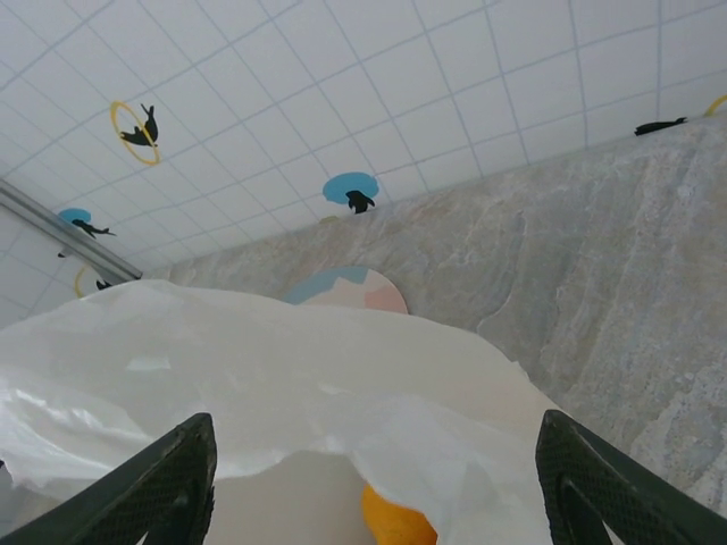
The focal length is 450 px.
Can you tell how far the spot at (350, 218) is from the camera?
66.6 cm.
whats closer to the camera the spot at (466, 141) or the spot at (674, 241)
The spot at (674, 241).
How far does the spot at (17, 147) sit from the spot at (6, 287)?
24.4 cm.
